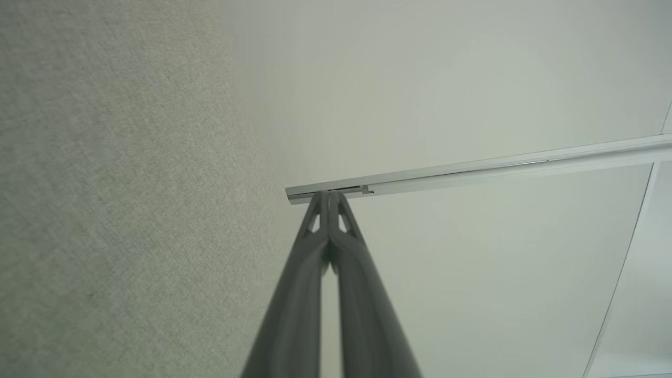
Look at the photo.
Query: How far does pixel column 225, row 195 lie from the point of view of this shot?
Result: around 0.256 metres
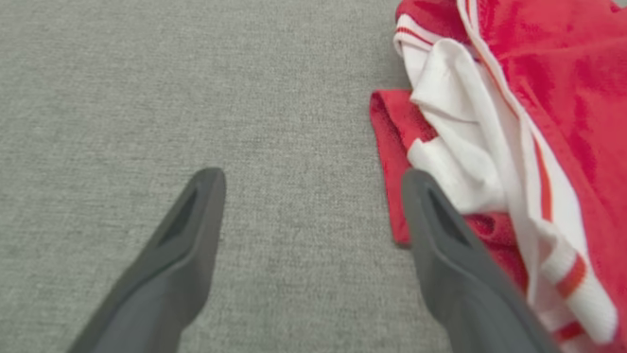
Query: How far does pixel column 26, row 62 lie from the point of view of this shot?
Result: around 0.214 metres
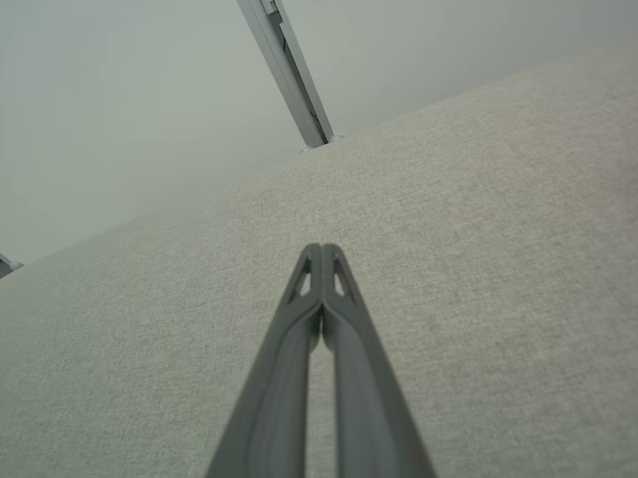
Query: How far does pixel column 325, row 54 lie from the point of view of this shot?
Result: around 0.576 metres
